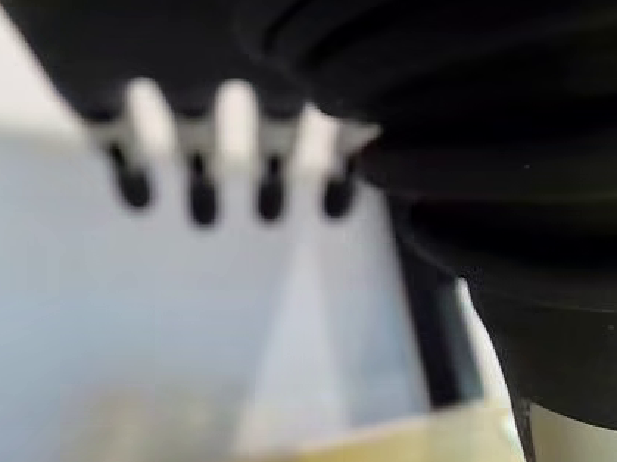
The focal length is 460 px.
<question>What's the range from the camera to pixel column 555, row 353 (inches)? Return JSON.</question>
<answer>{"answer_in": 4.1}</answer>
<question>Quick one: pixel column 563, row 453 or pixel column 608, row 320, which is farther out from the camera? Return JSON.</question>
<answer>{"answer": "pixel column 563, row 453"}</answer>
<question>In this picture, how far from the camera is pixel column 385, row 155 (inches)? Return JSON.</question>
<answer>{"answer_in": 3.3}</answer>
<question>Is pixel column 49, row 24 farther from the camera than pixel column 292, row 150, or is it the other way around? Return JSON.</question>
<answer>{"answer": "pixel column 292, row 150"}</answer>
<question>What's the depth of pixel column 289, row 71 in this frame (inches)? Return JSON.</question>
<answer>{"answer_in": 3.2}</answer>
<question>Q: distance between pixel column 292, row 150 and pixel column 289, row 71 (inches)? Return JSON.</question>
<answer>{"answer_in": 3.0}</answer>
